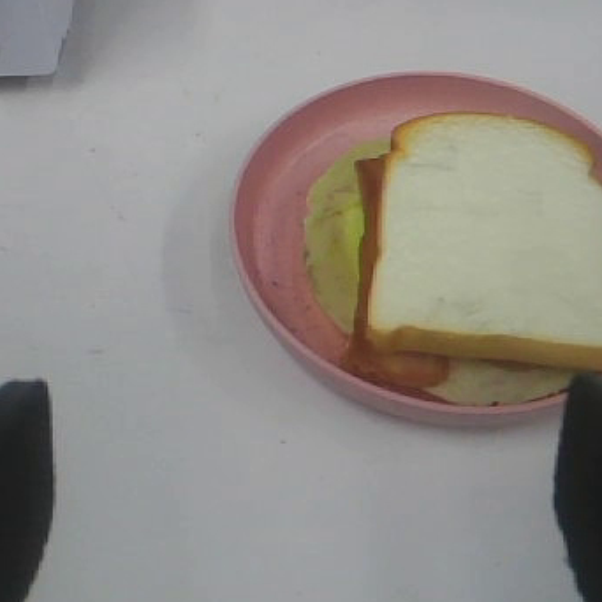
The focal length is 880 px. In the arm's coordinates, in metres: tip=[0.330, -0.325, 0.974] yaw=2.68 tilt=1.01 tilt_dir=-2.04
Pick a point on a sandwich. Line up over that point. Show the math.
Sandwich: at (491, 247)
Where the gripper would land: below the picture
Error right in the picture ≈ 0.090 m
Error up in the picture ≈ 0.168 m
Picture right, in the arm's axes = (cos(yaw), sin(yaw)) = (cos(2.68), sin(2.68)) = (-0.895, 0.445)
Picture up, in the arm's axes = (-sin(yaw), cos(yaw)) = (-0.445, -0.895)
Move = error right × picture right + error up × picture up = 0.090 × (-0.895, 0.445) + 0.168 × (-0.445, -0.895) = (-0.155, -0.110) m
Goal = tip + move = (0.330, -0.325) + (-0.155, -0.110) = (0.175, -0.435) m
Distance to move = √((-0.155)² + (-0.110)²) = 0.190 m
Lined up to begin with (within 0.02 m)? 0.190 ≥ 0.02, so no
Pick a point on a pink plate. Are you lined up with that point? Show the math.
Pink plate: at (273, 203)
Where the gripper would land: below the picture
Error right in the picture ≈ -0.004 m
Error up in the picture ≈ 0.227 m
Picture right, in the arm's axes = (cos(yaw), sin(yaw)) = (cos(2.68), sin(2.68)) = (-0.895, 0.445)
Picture up, in the arm's axes = (-sin(yaw), cos(yaw)) = (-0.445, -0.895)
Move = error right × picture right + error up × picture up = -0.004 × (-0.895, 0.445) + 0.227 × (-0.445, -0.895) = (-0.097, -0.205) m
Goal = tip + move = (0.330, -0.325) + (-0.097, -0.205) = (0.233, -0.530) m
Distance to move = √((-0.097)² + (-0.205)²) = 0.227 m
Lined up (within 0.02 m)? 0.227 ≥ 0.02, so no
